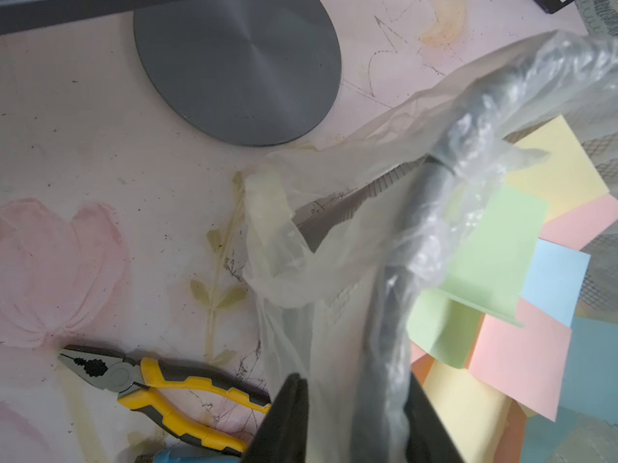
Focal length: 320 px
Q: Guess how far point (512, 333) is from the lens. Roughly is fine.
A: 17 centimetres
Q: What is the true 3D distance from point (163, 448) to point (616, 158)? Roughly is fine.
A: 37 centimetres
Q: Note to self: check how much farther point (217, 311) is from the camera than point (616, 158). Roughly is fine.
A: 16 centimetres
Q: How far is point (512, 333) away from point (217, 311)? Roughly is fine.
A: 24 centimetres
